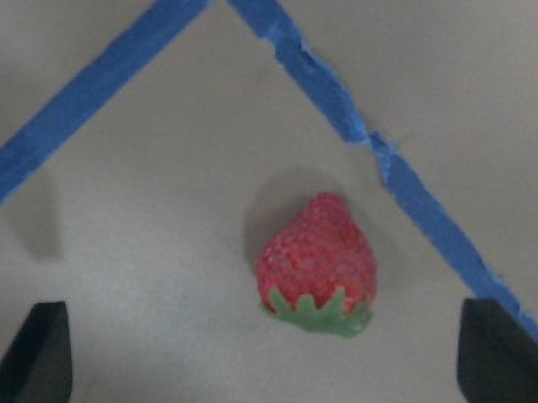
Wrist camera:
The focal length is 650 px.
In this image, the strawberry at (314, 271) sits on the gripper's right.
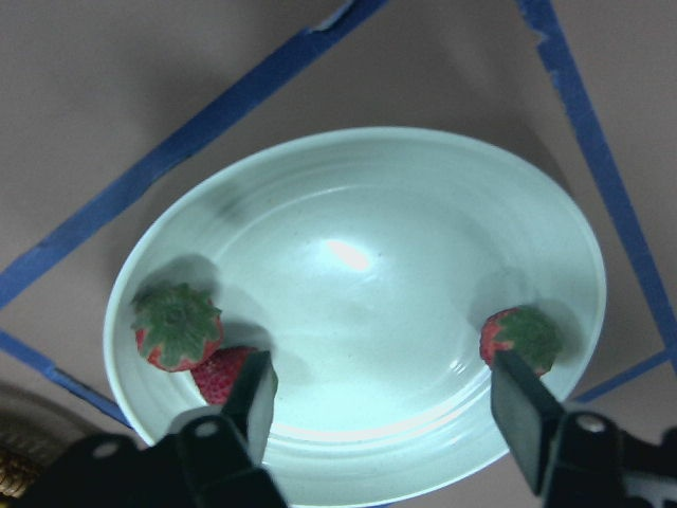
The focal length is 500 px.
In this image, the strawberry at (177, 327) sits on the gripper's left.
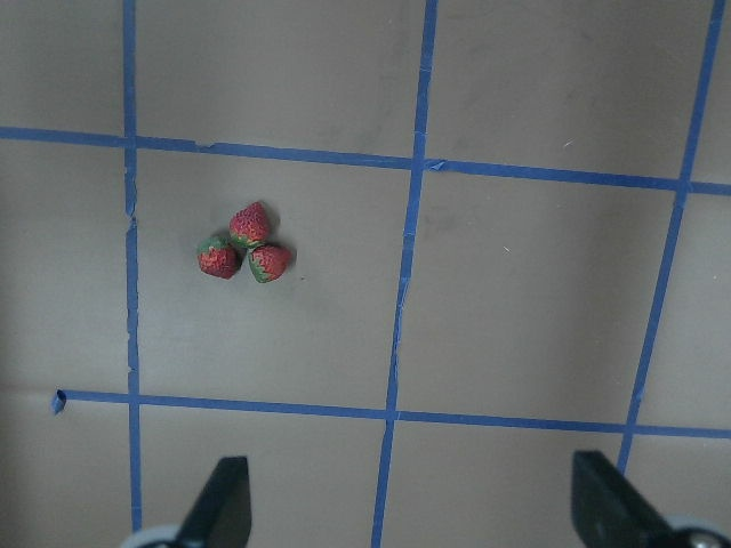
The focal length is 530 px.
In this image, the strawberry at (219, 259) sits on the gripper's left.
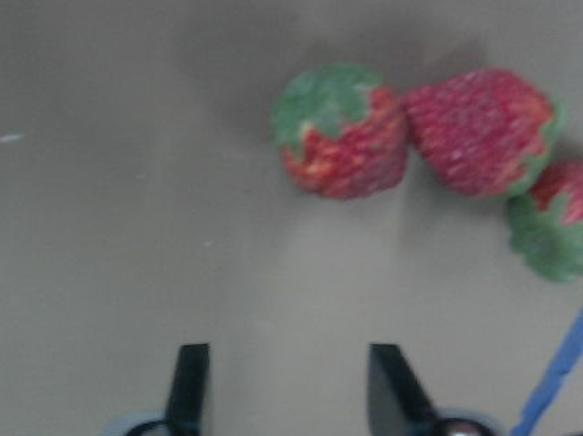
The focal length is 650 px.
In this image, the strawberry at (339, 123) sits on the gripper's right.
